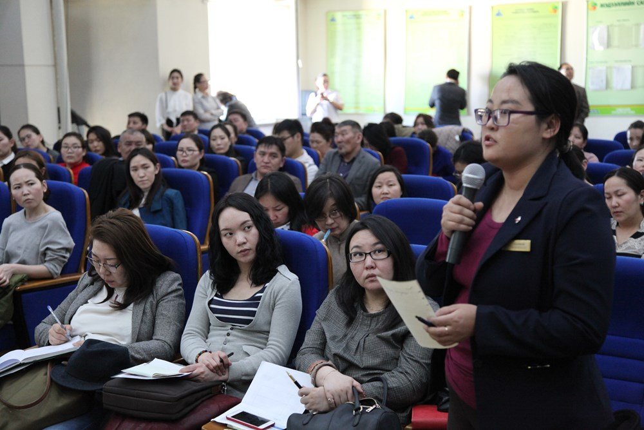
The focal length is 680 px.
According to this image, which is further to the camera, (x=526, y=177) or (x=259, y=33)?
(x=259, y=33)

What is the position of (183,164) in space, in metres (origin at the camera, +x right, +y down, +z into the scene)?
(-1.06, -0.38, 5.25)

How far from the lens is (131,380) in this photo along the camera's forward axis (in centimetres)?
212

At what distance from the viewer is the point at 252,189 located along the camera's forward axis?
15.3 ft

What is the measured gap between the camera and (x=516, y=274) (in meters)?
1.26

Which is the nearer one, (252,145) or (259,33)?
(252,145)

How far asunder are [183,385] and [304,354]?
389mm

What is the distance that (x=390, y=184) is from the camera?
3.99 m

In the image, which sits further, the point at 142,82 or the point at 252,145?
the point at 142,82

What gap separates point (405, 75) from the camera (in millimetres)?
12016

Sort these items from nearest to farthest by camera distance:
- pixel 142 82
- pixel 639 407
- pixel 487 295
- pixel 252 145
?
1. pixel 487 295
2. pixel 639 407
3. pixel 252 145
4. pixel 142 82

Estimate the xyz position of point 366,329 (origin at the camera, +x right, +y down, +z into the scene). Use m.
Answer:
(0.14, 0.36, 2.12)

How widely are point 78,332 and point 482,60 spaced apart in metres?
9.86

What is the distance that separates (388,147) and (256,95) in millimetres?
6219

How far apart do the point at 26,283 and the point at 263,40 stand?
370 inches

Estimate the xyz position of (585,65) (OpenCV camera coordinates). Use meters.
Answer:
(4.07, -2.31, 10.57)

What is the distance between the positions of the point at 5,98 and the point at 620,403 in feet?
26.4

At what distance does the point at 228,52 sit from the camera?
36.9 feet

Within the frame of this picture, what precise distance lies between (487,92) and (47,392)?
10.2m

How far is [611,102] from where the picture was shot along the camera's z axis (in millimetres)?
10453

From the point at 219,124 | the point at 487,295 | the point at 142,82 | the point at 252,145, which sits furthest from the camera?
the point at 142,82

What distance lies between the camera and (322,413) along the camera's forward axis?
1855 millimetres

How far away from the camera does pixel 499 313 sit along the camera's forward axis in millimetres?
1228
